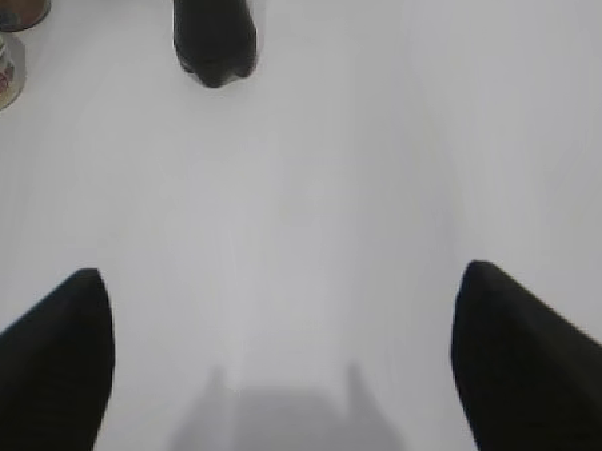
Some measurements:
In this photo, does pixel (429,38) lie less than 300 mm from the point the shot was taken from? True or false?

False

Ranking pixel (522,346) and pixel (162,414) by distance from the camera, which comes out farther?

Pixel (162,414)

pixel (162,30) further than 400 mm from cam
True or false?

True

how much deeper in the frame is pixel (489,56) than pixel (370,388)

141 mm

How far away from the viewer does pixel (250,170) sit?

447 mm

Find the real distance, not the image one, between pixel (162,414) and pixel (370,388).

111 mm

